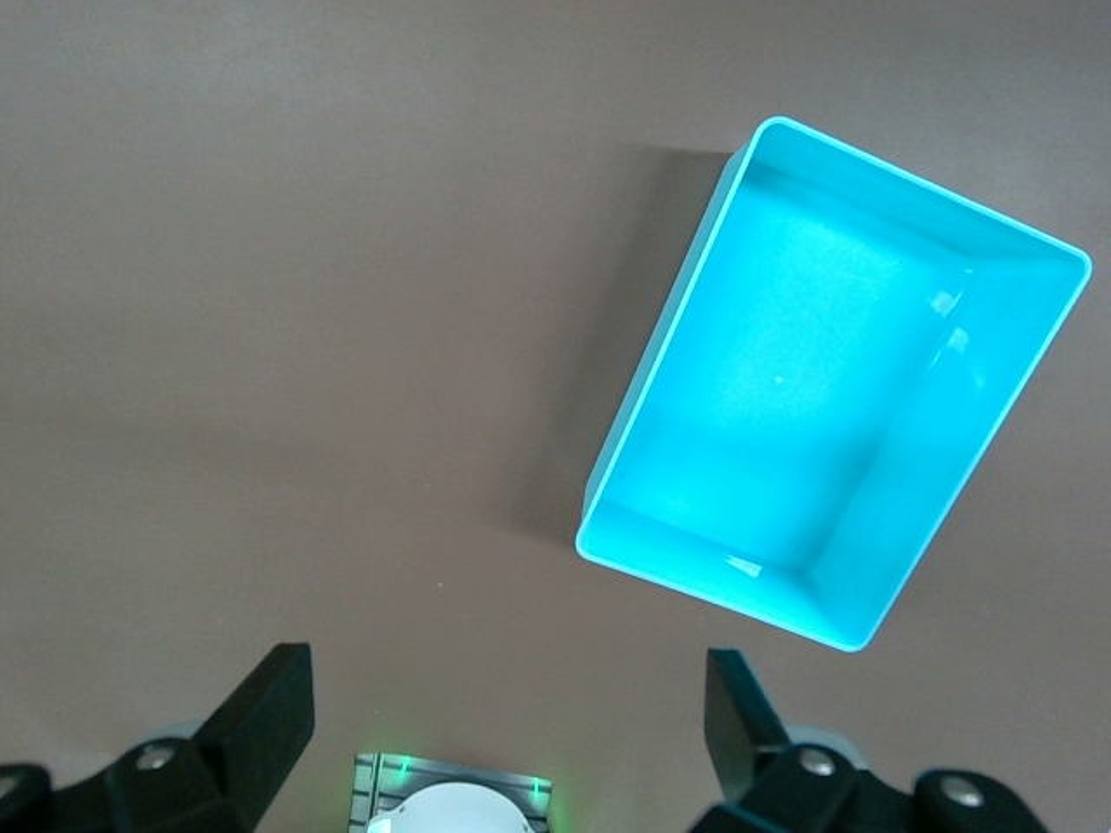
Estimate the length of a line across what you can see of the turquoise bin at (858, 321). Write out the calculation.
Actual span ≈ 31.4 cm
Edges: (733, 608), (925, 181)
Apparent span = √((925 − 733)² + (608 − 181)²) = 468 px
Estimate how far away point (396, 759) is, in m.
0.660
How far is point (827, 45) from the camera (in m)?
0.485
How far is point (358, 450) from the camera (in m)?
0.571
